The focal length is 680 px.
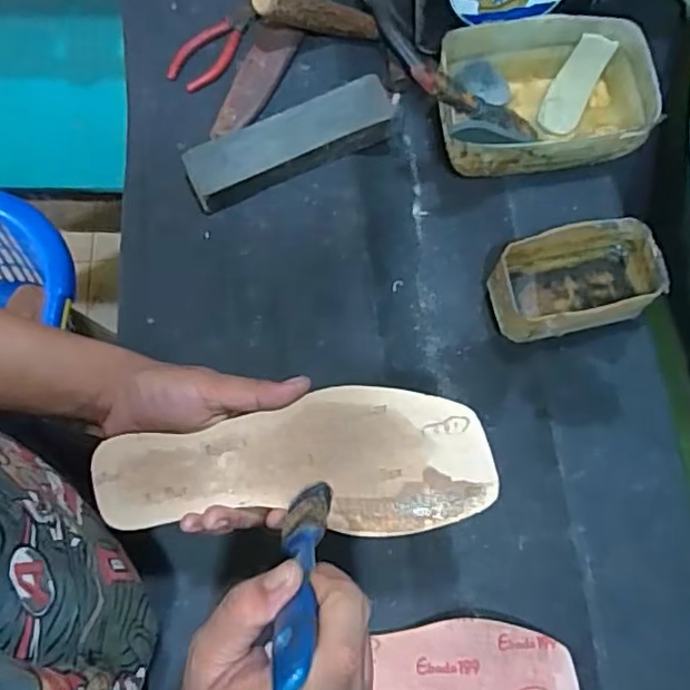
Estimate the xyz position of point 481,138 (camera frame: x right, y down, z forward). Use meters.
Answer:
(0.110, -0.167, 0.548)

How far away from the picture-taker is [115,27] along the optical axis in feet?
3.280

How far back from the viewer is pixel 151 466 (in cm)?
42.4

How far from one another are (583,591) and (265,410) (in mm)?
299

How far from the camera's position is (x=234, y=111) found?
2.125 ft

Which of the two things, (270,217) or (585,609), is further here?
(270,217)

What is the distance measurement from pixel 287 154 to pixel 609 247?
291 mm

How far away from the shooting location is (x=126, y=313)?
60.0cm

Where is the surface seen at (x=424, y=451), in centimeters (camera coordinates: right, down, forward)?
(4.7, 6.3, 40.0)

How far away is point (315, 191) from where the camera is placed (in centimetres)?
63.1

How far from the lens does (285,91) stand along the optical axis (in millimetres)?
672

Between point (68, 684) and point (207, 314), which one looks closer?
point (68, 684)

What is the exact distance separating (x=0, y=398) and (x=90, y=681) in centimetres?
18.4

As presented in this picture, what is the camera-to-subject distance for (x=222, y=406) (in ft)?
1.352

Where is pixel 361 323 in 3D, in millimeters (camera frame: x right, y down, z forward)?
(14, -19, 595)

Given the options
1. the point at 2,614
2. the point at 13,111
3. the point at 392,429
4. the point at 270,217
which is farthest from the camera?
the point at 13,111

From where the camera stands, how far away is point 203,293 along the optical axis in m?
0.608

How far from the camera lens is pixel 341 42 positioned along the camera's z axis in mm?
688

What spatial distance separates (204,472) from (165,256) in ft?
0.886

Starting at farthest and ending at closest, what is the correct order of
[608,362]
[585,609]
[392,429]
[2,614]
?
[608,362] → [585,609] → [392,429] → [2,614]

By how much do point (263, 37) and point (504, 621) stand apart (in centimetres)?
57.3

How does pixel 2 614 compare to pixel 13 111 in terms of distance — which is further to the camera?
pixel 13 111

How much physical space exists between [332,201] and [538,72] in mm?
234
